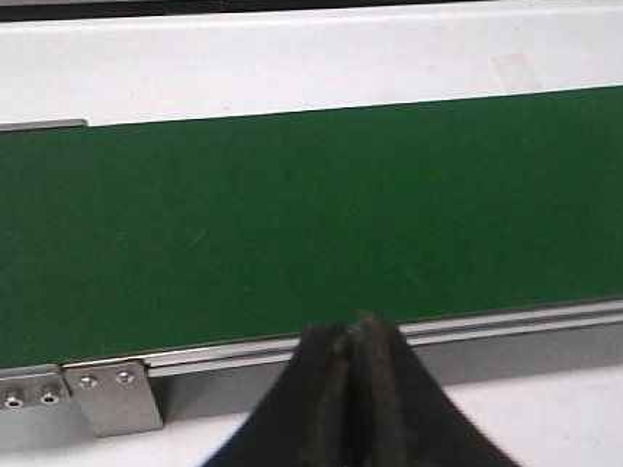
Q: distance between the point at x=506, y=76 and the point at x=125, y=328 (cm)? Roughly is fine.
The point at x=125, y=328 lies at a distance from the point at x=506, y=76 of about 37 centimeters.
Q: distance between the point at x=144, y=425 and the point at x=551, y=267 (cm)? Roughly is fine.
The point at x=551, y=267 lies at a distance from the point at x=144, y=425 of about 22 centimeters.
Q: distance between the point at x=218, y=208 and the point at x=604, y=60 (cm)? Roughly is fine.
The point at x=604, y=60 lies at a distance from the point at x=218, y=208 of about 37 centimeters.
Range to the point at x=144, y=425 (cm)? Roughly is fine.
The distance between the lens and the point at x=144, y=425 is 37 centimeters.
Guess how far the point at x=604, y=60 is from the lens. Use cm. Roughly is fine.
The scene depth at the point at x=604, y=60 is 57 centimeters.
